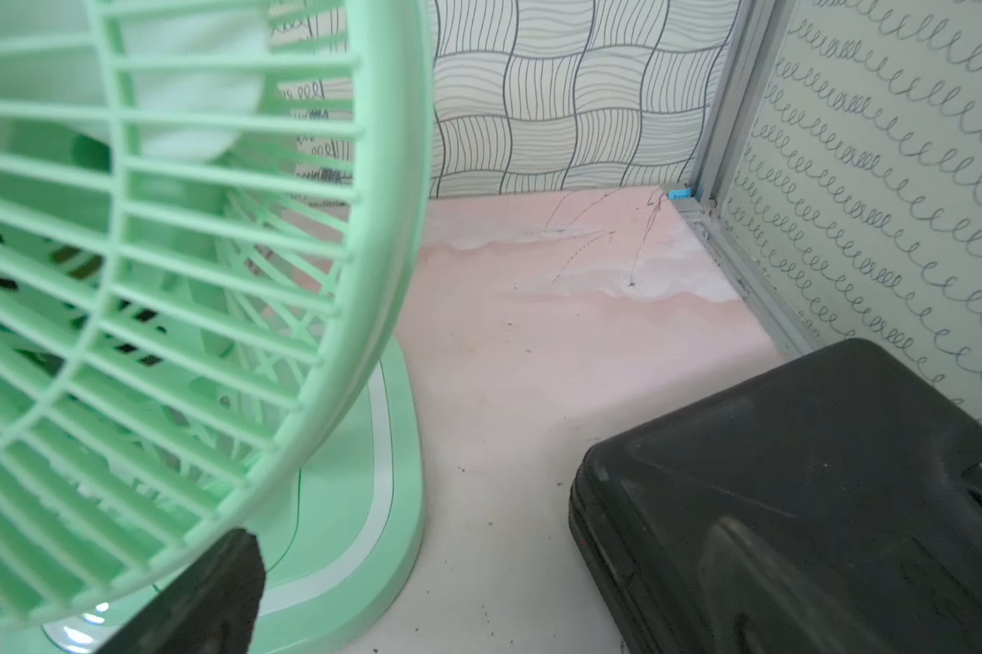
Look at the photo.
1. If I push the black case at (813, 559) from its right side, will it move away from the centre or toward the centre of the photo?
Toward the centre.
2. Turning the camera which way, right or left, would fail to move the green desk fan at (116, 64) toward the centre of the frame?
Right.
